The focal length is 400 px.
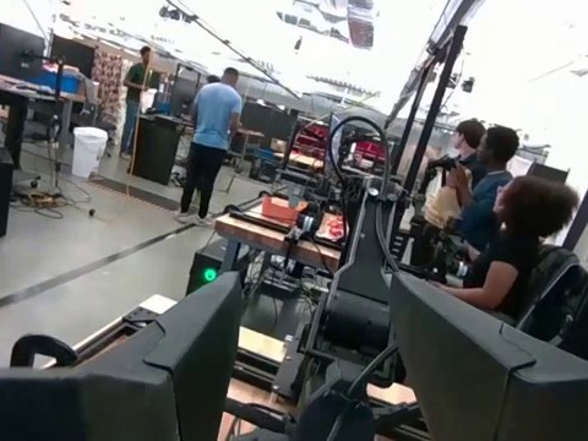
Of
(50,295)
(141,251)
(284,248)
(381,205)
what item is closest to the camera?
(381,205)

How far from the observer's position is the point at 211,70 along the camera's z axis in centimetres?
556.7

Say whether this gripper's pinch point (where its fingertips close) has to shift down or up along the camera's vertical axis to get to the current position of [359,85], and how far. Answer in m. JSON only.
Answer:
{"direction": "up", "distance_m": 1.841}

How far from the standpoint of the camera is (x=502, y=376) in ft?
0.20

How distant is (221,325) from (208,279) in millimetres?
2402

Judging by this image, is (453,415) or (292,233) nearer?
(453,415)

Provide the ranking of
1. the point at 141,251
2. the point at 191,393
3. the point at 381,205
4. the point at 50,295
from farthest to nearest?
1. the point at 141,251
2. the point at 50,295
3. the point at 381,205
4. the point at 191,393

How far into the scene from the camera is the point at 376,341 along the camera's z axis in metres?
0.38

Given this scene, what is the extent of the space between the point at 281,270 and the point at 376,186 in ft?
8.07

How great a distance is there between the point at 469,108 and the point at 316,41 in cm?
217.3

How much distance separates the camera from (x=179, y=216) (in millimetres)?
4831

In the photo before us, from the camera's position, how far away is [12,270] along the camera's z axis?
2.56 m

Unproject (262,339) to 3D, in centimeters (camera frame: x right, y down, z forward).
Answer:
(-6.9, 26.2, 86.4)

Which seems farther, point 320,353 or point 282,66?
point 282,66

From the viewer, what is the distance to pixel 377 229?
0.46 metres

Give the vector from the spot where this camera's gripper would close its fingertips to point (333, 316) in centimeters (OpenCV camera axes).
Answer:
(3.0, 7.2, 26.9)

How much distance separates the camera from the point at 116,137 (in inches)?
211.36

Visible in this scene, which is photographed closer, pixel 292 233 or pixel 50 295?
pixel 292 233

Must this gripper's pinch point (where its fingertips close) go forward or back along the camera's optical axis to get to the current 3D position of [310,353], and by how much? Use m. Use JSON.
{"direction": "forward", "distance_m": 0.251}

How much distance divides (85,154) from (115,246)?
2164 mm

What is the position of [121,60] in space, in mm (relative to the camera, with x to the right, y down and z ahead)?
(-2335, -2165, 5299)

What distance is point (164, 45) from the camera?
216.97 inches

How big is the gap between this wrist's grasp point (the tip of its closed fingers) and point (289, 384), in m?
0.66

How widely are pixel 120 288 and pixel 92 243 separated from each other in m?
0.83

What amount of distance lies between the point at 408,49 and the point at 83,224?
4.39 m

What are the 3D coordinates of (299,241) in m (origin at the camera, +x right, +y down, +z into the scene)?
(0.024, 0.100, 1.845)

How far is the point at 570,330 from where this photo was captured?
0.61 m
